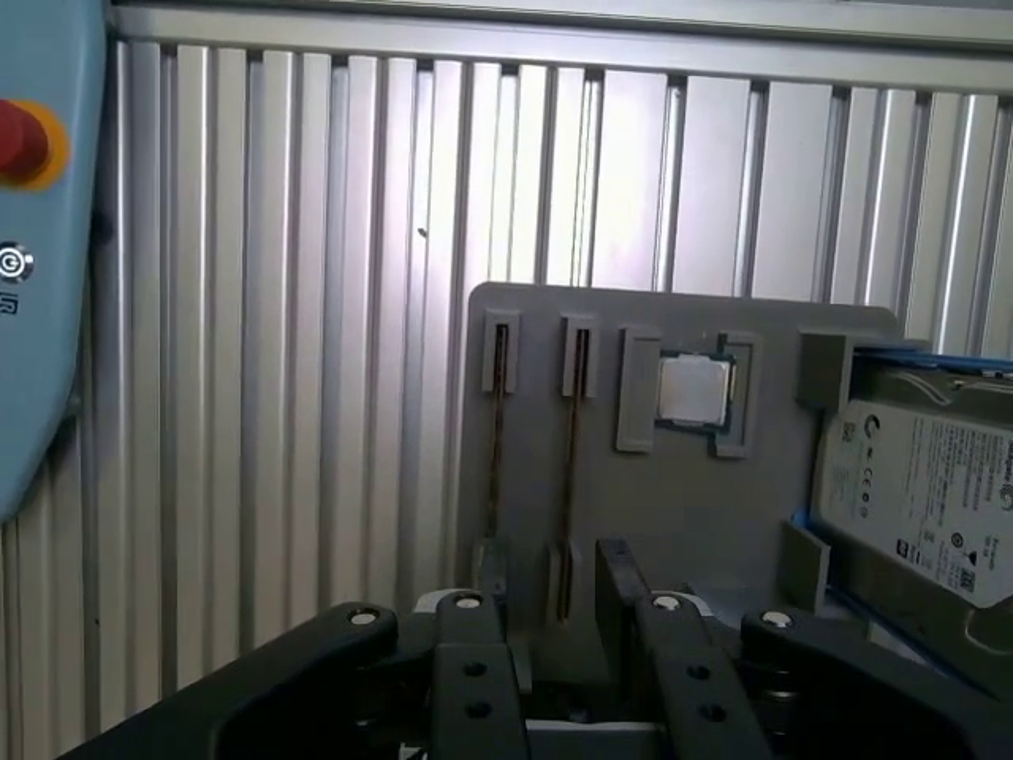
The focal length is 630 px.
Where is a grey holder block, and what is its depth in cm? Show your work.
Pixel: (641, 341)
Opposite edges: (634, 452), (642, 326)
Size in pixels = √((642 − 634)² + (452 − 326)²) = 126 px
Real size ≈ 5.9 cm
Depth = focal length × real size ÷ size in pixels = 630 × 5.9 ÷ 126 = 29.5 cm
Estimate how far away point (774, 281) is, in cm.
30.2
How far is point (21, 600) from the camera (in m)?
0.32
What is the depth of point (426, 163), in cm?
29.6
